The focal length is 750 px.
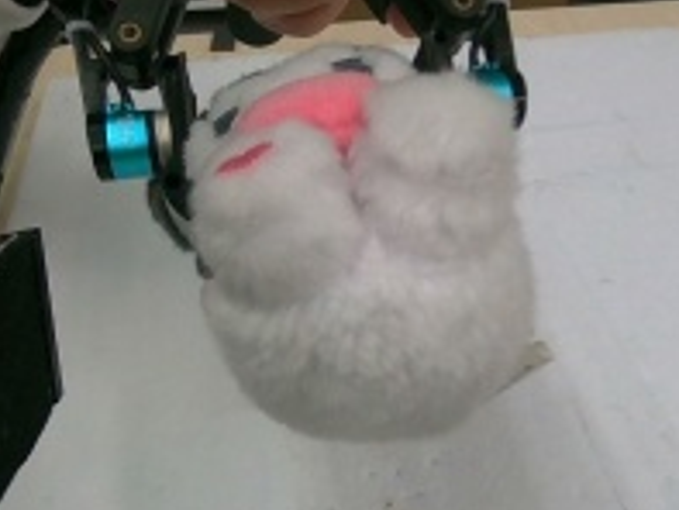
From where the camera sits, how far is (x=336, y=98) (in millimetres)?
111

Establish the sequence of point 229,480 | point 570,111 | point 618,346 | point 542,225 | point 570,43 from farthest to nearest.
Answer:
point 570,43 → point 570,111 → point 542,225 → point 618,346 → point 229,480

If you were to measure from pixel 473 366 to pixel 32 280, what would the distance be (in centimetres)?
5.7

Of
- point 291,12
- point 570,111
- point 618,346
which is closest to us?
point 291,12

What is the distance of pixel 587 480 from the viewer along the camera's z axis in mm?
298

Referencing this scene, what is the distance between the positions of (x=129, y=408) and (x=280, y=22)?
179 mm

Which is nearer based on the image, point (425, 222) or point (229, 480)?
point (425, 222)

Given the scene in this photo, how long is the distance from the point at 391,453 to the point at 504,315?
8.53 inches

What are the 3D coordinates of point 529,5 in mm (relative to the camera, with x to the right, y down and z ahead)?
(502, -663, 1967)

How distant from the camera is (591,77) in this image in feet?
1.79

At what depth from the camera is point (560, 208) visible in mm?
428

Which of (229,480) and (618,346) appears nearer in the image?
(229,480)

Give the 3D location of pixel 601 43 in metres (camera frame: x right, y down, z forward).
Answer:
(0.206, -0.167, 0.587)

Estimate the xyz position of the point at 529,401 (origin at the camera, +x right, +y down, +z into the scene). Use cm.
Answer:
(8.1, 6.3, 32.6)

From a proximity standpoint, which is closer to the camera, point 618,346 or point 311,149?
point 311,149

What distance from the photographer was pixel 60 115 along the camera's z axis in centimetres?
50.7

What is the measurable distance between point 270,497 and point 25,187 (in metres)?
0.26

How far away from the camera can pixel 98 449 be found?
0.31 m

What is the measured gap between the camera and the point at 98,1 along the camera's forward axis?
168 millimetres

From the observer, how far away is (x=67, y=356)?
34.4 centimetres

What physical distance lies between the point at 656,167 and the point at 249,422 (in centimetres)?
29.9

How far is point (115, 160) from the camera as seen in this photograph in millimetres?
159

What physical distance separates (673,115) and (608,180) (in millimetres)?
100
